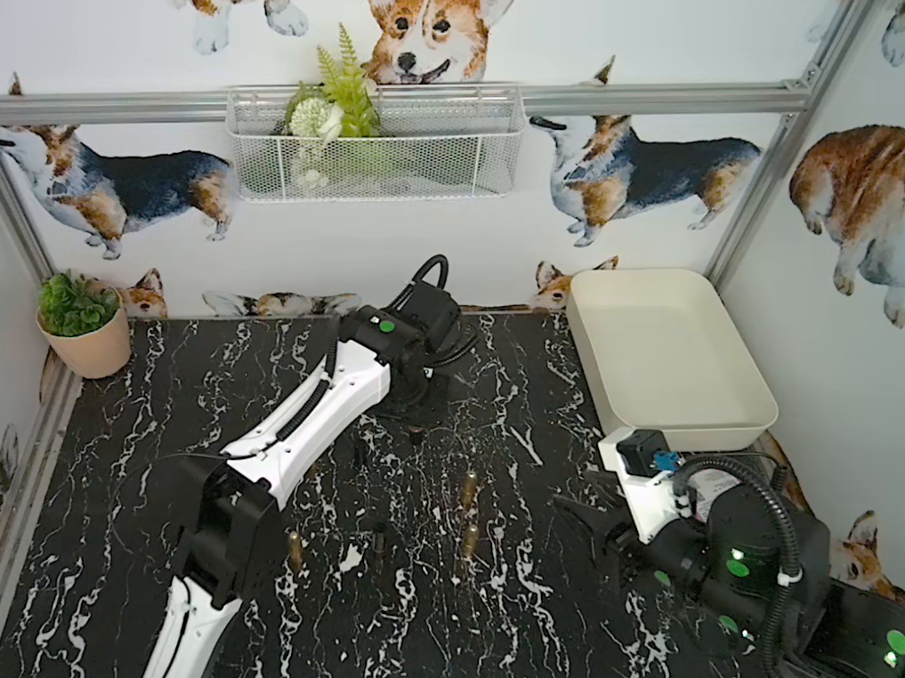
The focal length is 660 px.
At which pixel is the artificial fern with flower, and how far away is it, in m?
(337, 107), 0.833 m
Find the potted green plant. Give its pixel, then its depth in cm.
(84, 317), 105.5 cm
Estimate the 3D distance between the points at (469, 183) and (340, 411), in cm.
45.1
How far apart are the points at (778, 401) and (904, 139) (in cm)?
38.6
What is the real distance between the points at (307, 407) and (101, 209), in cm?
68.2
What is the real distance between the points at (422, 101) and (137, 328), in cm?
65.6
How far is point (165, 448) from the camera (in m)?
1.062
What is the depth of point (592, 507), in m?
0.590
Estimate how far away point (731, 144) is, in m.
1.031
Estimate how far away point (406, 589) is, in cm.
90.8
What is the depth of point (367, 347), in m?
0.653
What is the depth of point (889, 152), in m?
0.846
